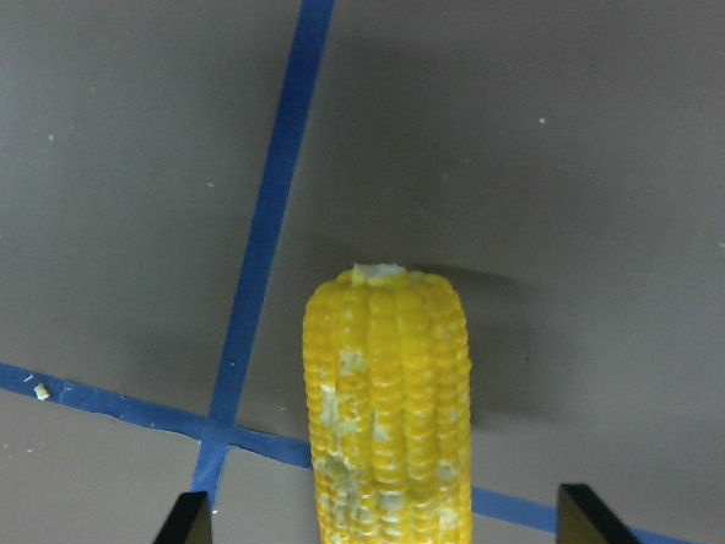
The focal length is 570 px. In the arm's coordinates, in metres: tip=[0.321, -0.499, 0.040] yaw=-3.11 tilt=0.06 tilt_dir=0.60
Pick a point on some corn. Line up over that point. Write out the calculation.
Corn: at (385, 340)
Spot straight below the gripper: (379, 501)
Error right in the image: about 0.001 m
Error up in the image: about 0.047 m
Image right, in the arm's axes = (cos(yaw), sin(yaw)) = (cos(-3.11), sin(-3.11)) = (-1.000, -0.032)
Image up, in the arm's axes = (-sin(yaw), cos(yaw)) = (0.032, -1.000)
Move = error right * image right + error up * image up = 0.001 * (-1.000, -0.032) + 0.047 * (0.032, -1.000) = (0.001, -0.047) m
New position = tip + move = (0.321, -0.499) + (0.001, -0.047) = (0.322, -0.546) m
Distance to move = sqrt(0.001^2 + (-0.047)^2) = 0.047 m
Lined up before the move (within 0.02 m)? 0.047 >= 0.02, so no
